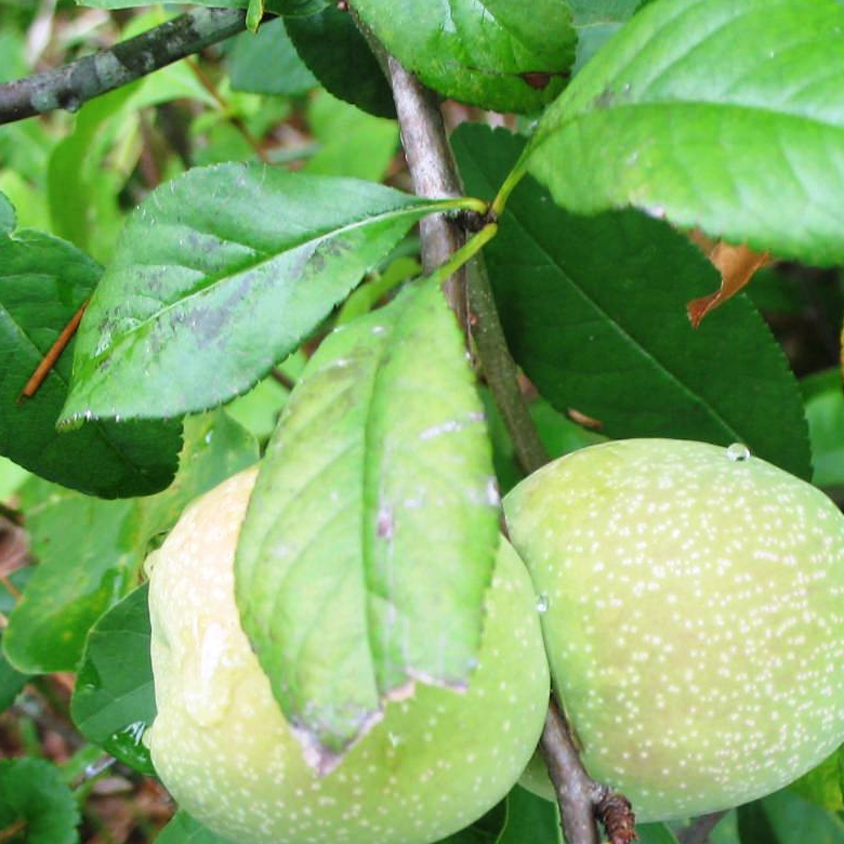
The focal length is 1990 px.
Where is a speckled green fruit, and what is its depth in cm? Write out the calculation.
Pixel: (259, 746)
Endpoints: (156, 666), (519, 772)
Span in pixels = sqrt((519 - 156)^2 + (772 - 666)^2) = 378 px
Real span: about 3.7 cm
Depth = focal length * real span / span in pixels = 1990 * 3.7 / 378 = 19.5 cm
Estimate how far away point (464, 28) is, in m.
0.205
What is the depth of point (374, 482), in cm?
17.7
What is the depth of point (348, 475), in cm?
17.9
